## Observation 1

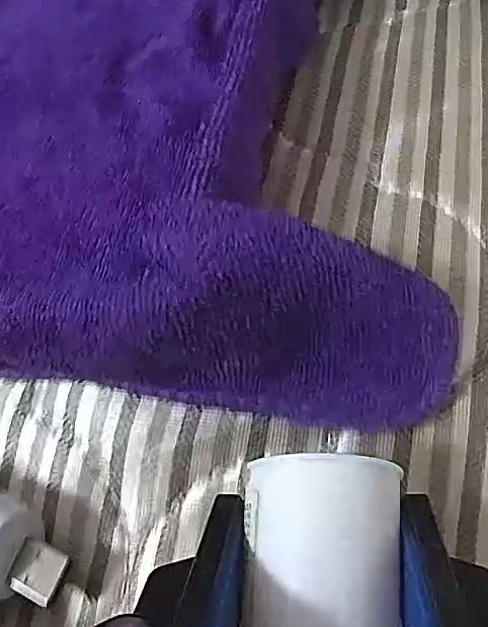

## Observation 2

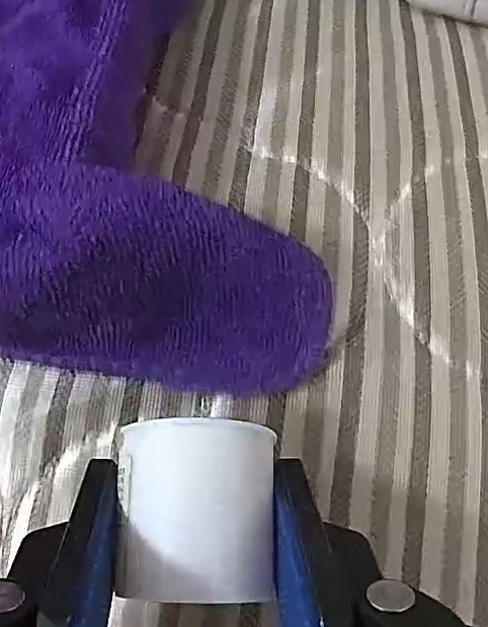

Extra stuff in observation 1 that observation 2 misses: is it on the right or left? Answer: left
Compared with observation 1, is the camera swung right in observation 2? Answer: yes
